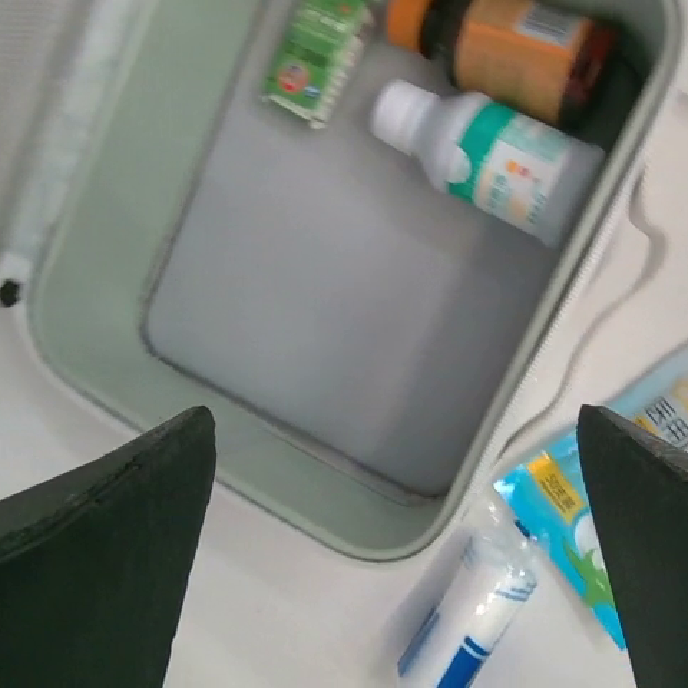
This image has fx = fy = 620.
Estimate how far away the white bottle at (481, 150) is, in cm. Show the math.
Real size ~ 4.1 cm
Edges: (458, 195), (504, 106)
Size in pixels = sqrt((504 - 458)**2 + (195 - 106)**2) = 100 px
Distance from the camera = focal length * real size / size in pixels = 620 * 4.1 / 100 = 25.4 cm
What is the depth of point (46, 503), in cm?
8.8
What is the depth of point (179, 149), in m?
0.322
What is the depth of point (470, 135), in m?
0.256
